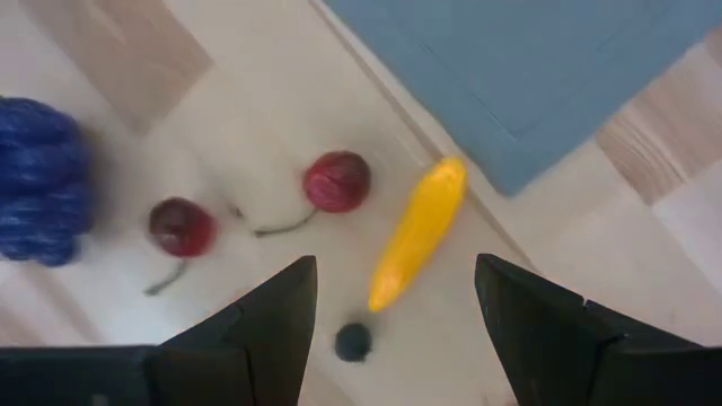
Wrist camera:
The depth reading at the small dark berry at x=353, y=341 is 143 mm.
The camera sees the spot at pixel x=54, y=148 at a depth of 126 mm.
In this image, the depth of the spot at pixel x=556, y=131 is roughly 129 mm.
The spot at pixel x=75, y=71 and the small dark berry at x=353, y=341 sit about 157 mm from each other.
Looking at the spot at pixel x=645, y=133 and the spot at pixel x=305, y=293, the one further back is the spot at pixel x=645, y=133.
